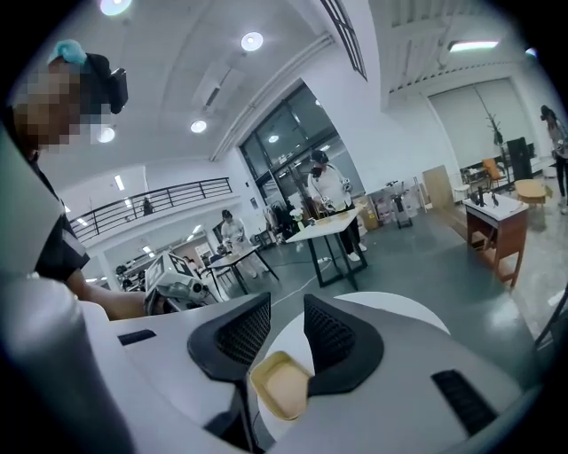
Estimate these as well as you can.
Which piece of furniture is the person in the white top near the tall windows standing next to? A white-topped table
How much farther than point [363, 163] is point [240, 193] from the camera? About 7.8 feet
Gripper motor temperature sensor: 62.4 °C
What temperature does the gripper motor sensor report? 62.4 °C
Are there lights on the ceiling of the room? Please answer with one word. Yes
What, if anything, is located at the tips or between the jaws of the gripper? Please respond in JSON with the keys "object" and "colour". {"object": "small shallow tray-like container", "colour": "yellow"}
How far back from the lens is the black-legged work table near [336, 230]? About 3.3 feet
